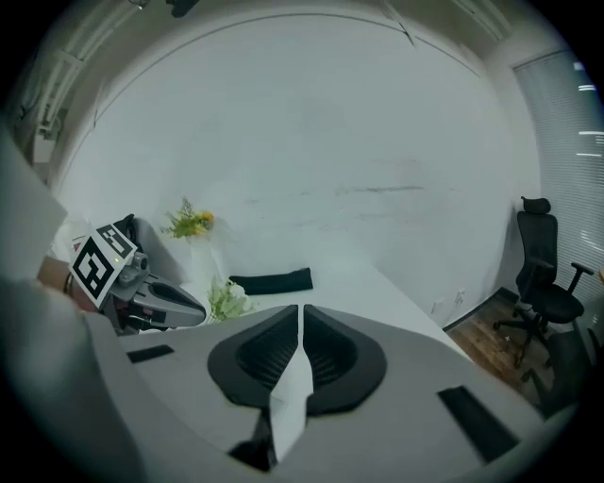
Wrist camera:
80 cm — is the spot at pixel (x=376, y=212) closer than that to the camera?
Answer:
yes
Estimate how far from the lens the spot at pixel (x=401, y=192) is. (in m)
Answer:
It's about 0.486 m away.
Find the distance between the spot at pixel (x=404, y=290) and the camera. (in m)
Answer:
0.590 m, roughly.
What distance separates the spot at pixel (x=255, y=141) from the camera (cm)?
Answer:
The spot at pixel (x=255, y=141) sits about 43.3 cm away.
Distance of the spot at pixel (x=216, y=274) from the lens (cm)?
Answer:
It's roughly 50.0 cm from the lens.
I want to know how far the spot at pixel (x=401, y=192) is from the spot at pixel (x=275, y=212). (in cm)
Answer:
Roughly 49.8 cm in a straight line.
